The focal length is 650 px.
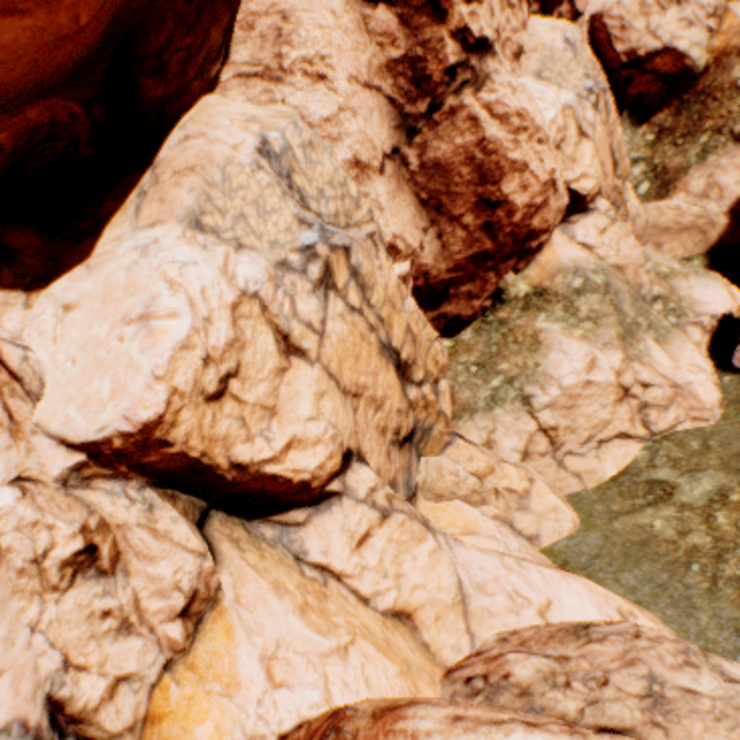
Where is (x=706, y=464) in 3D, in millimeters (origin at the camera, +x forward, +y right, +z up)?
(14641, 6957, -2079)

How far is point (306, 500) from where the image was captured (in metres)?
9.06

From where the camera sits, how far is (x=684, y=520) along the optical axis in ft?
44.7

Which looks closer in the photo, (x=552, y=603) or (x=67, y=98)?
(x=67, y=98)

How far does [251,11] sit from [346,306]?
665 centimetres

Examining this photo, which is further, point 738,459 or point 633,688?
point 738,459

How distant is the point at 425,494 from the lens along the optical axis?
43.7 feet

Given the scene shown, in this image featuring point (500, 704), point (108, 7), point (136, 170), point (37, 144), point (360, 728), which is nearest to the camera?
point (360, 728)

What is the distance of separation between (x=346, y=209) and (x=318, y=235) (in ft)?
6.20

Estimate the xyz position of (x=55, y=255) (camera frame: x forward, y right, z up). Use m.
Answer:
(9.33, -4.74, 1.70)

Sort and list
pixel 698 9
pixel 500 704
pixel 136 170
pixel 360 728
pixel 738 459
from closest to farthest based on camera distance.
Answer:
pixel 360 728
pixel 500 704
pixel 136 170
pixel 738 459
pixel 698 9

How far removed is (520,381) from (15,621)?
1169 cm

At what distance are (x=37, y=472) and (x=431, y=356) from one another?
7.99 metres

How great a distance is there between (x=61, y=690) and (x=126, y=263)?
18.0ft

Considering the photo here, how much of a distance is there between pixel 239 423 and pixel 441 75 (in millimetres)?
9053

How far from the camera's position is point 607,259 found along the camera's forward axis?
17.7 metres

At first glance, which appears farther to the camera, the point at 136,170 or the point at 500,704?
the point at 136,170

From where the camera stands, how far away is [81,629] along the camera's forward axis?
22.6 feet

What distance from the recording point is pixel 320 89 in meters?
11.7

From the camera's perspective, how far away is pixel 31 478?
6980mm

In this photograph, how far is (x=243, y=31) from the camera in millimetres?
12407

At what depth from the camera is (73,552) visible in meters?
6.70

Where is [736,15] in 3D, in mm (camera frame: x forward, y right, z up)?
(24426, 11749, 11452)
